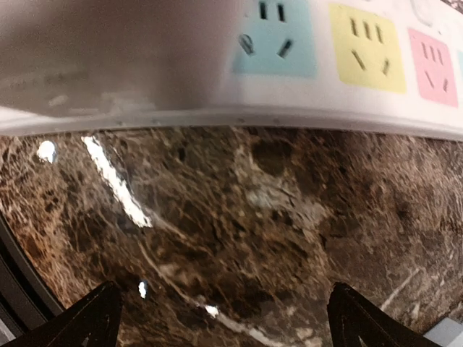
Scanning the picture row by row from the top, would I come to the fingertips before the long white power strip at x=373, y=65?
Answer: no
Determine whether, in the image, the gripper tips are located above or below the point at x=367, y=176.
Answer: below
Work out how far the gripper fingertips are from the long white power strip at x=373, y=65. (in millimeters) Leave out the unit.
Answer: 109
